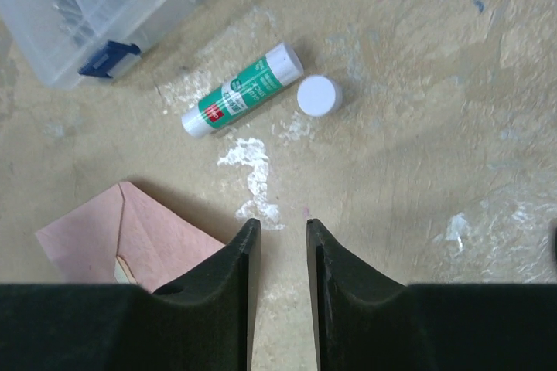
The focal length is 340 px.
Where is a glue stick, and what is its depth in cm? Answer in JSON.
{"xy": [275, 71], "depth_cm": 16.9}
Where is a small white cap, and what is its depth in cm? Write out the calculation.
Position in the image: (320, 92)
Edge pixels: (299, 104), (338, 85)
Size in the image = √((338 − 299)² + (104 − 85)²) = 43 px
Real size ≈ 2.1 cm
Distance from the camera = focal length × real size ÷ size in the image = 340 × 2.1 ÷ 43 = 16.6 cm
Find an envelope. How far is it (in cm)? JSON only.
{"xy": [122, 241], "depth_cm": 25.4}
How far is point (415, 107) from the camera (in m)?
0.17
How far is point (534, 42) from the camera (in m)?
0.15
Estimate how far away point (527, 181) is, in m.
0.16
